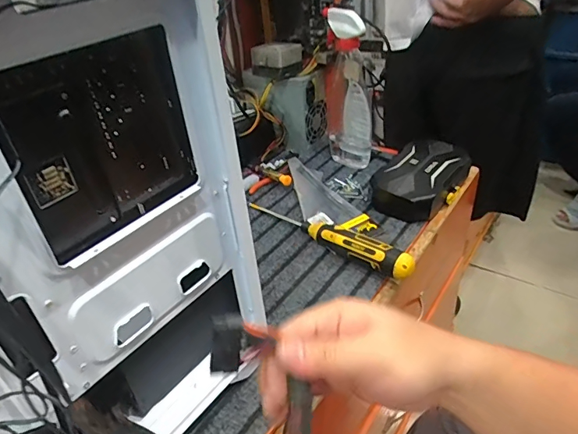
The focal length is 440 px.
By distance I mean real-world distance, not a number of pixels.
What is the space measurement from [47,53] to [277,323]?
38.1cm

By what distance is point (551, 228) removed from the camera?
6.147ft

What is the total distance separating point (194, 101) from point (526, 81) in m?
0.831

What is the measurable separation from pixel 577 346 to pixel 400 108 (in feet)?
3.519

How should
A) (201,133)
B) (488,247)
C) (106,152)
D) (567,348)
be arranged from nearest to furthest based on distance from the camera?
(106,152)
(201,133)
(567,348)
(488,247)

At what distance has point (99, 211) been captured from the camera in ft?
1.008

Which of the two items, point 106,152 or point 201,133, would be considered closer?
point 106,152

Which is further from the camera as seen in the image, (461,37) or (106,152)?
(461,37)

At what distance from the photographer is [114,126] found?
0.299 metres

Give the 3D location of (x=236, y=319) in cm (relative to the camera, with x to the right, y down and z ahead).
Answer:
(-3.5, 6.9, 29.7)

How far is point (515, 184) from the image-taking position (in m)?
1.028

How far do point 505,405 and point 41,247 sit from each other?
1.095 feet

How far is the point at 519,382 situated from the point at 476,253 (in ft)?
5.019

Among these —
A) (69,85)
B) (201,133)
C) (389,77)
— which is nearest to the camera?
(69,85)

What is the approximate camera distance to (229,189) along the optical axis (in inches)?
15.25

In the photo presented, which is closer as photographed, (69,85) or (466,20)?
(69,85)

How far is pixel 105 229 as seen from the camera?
0.314m

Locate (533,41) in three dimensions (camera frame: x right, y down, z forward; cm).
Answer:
(47.1, -33.8, 85.1)

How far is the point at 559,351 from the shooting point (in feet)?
4.959

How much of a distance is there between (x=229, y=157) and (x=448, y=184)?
1.492 feet

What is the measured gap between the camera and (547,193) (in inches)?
83.07

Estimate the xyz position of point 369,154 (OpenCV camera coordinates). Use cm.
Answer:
(15.0, -11.6, 82.6)

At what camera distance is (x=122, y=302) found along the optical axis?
1.098 feet
